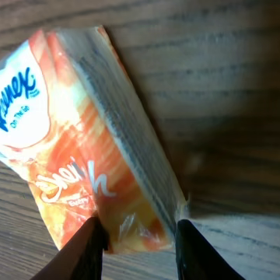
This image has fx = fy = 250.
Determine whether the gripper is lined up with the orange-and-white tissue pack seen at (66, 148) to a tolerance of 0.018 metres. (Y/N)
N
